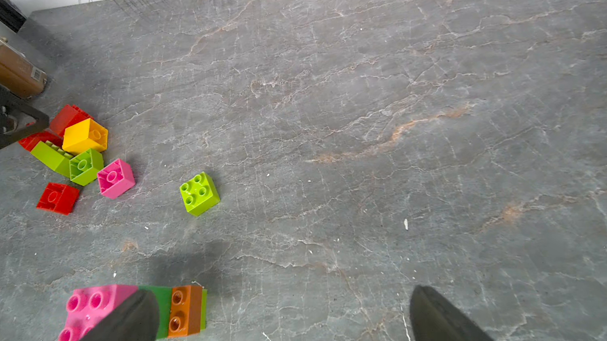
Does the orange brick at column 187, row 295 measure wider than 6cm across?
no

Judging by the image, how wide do you think the green brick at column 198, row 190 is? Reply in plain English.
3.6cm or so.

closest to cam between the orange brick at column 187, row 295 and the pink brick at column 114, row 177? Reply in plain English.
The orange brick, it seems.

